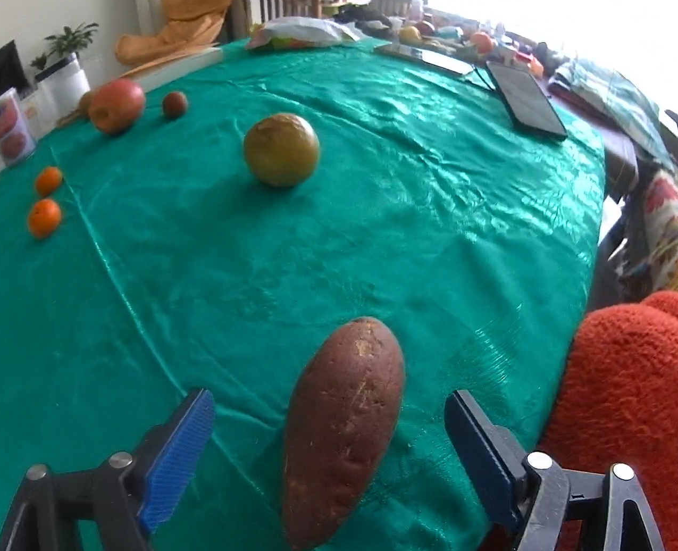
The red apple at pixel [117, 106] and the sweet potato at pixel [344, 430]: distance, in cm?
37.4 cm
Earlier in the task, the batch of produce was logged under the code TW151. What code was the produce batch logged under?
The produce batch was logged under the code TW151.
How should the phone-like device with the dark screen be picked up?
Gently by its edges, without pressing the screen.
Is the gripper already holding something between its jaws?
No, its jaws are open and not gripping anything.
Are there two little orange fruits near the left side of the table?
Yes, there are two.
